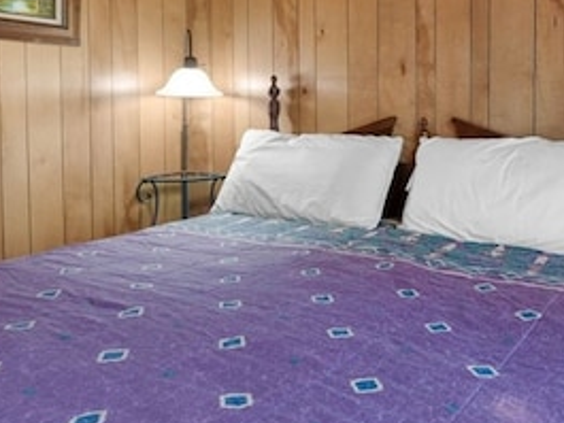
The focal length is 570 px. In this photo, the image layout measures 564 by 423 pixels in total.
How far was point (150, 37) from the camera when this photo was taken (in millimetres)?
2817

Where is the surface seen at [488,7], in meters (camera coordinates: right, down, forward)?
(0.79, -0.78, 1.98)

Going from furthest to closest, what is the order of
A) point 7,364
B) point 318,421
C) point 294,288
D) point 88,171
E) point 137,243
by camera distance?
1. point 88,171
2. point 137,243
3. point 294,288
4. point 7,364
5. point 318,421

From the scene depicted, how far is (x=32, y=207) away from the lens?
254cm

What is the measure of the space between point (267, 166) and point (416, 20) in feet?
2.77

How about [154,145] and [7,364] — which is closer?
[7,364]

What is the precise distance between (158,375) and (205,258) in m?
0.71

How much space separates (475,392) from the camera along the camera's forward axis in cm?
87

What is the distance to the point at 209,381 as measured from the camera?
960 millimetres

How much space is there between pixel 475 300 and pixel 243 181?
3.97 ft

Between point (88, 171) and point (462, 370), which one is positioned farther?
point (88, 171)

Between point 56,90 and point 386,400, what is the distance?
2152 mm

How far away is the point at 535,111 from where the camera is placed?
193cm

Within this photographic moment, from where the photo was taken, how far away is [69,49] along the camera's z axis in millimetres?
2539

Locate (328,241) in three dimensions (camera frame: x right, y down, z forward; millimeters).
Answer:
(158, 84, 1823)

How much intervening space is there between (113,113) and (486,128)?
1718mm

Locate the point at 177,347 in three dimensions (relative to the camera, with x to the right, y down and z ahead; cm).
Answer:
(-18, 23, 110)

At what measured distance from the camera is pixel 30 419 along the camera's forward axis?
0.89 meters

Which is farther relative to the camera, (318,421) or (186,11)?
(186,11)

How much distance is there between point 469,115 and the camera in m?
2.09

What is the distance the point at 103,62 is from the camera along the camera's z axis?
2.66m

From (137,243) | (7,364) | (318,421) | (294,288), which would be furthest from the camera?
(137,243)

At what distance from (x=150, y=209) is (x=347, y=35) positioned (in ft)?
4.39
